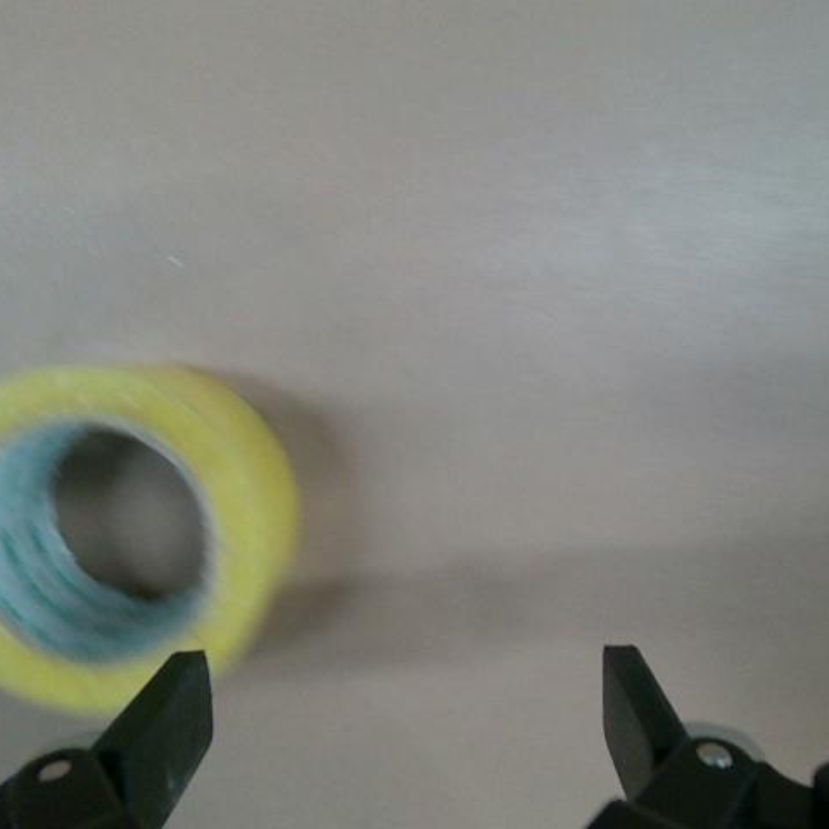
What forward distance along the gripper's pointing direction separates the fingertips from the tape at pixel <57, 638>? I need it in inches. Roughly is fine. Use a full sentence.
The gripper's remaining advance to be level with the tape at pixel <57, 638> is 2 inches.

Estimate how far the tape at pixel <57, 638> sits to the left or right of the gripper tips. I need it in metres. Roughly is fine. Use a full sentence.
Compared with the fingertips, the tape at pixel <57, 638> sits off to the side by 0.12 metres left.

